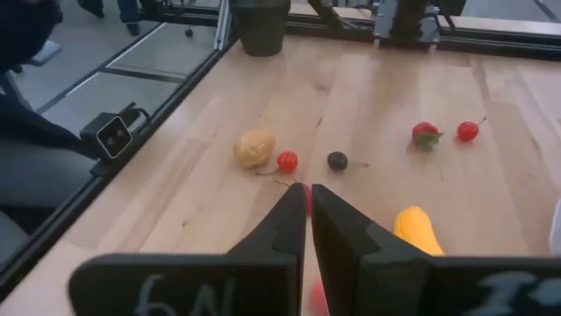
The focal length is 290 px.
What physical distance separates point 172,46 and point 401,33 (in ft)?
8.611

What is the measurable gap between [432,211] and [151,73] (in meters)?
2.499

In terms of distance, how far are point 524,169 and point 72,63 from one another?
3.209 meters

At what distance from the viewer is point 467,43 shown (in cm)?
56.0

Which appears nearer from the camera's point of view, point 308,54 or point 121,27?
point 308,54

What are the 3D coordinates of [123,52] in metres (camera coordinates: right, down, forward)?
(-1.490, -0.992, 2.669)

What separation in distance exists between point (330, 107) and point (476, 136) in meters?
0.206

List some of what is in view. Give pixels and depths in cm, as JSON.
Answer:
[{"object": "loose produce", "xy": [254, 147], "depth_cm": 34.7}]

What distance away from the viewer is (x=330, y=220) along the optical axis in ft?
0.259

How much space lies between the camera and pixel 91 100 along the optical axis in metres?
2.117

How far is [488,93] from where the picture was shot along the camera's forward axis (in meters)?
0.468

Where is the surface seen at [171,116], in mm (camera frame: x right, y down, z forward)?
(-173, -65, 449)

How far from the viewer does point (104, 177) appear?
35.6 cm

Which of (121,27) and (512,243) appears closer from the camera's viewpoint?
(512,243)

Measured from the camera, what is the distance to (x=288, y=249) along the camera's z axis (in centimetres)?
6.0

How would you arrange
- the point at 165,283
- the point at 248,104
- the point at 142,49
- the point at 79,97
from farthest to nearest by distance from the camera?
the point at 142,49 > the point at 79,97 > the point at 248,104 > the point at 165,283

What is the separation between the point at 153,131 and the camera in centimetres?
42.8

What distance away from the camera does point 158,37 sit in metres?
2.880
